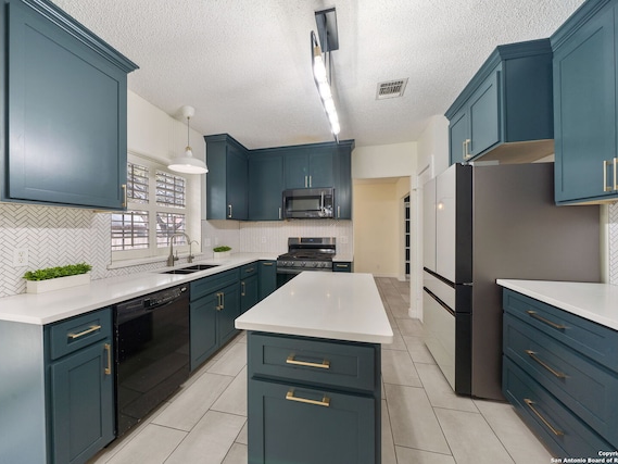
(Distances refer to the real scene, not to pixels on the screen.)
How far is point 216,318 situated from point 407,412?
6.00 ft

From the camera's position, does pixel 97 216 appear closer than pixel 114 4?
No

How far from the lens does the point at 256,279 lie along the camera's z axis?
139 inches

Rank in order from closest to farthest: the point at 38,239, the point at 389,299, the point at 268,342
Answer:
the point at 268,342 < the point at 38,239 < the point at 389,299

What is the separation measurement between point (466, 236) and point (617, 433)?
1.17 metres

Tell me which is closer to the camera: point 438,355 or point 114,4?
point 114,4

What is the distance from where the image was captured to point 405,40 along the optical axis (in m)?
1.79

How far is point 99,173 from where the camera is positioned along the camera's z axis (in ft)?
5.47

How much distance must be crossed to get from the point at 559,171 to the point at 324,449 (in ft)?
7.19

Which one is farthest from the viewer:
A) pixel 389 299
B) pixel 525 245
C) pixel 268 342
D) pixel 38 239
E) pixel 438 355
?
pixel 389 299

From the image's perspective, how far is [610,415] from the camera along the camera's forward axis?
1.17m

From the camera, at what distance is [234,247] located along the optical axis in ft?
13.8

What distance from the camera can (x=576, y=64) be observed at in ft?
5.51

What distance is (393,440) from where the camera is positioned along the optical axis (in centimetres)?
162

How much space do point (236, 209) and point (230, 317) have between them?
62.6 inches

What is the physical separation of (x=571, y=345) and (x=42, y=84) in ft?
10.3

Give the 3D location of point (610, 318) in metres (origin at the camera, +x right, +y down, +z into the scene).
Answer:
(1.27, 0.37, 1.15)

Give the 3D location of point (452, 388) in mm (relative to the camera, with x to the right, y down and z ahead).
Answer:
(1133, 1249, 2100)

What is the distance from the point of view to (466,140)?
8.28 feet

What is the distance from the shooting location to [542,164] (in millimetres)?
1894

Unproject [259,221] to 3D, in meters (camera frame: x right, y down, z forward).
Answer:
(-0.85, -0.18, 4.22)

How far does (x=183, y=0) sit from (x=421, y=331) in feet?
12.5

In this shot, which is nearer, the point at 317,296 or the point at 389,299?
the point at 317,296
